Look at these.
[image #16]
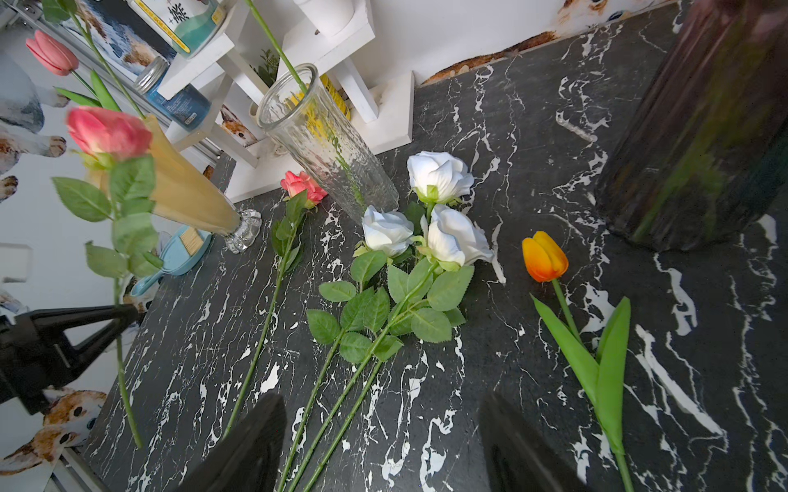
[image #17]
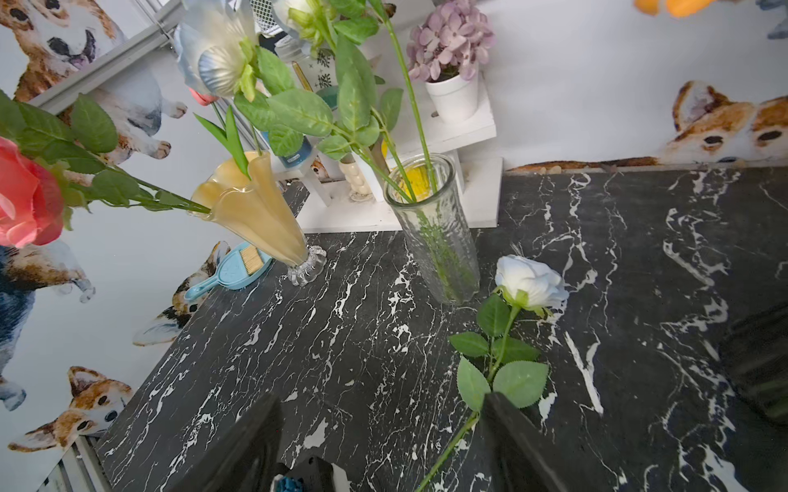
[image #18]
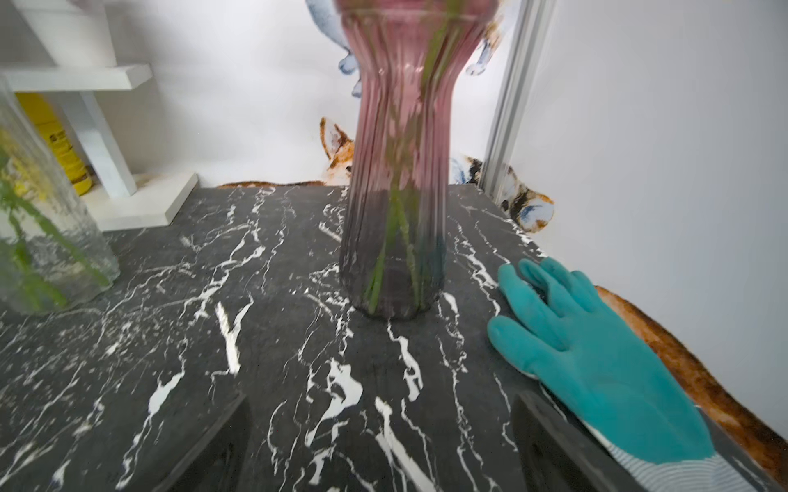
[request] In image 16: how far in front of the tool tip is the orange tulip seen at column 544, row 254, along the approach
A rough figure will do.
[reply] around 16cm
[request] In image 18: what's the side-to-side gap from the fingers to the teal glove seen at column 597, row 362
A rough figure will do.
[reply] 16cm to the right
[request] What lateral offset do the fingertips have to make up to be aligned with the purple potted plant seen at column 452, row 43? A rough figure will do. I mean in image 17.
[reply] 7cm to the right
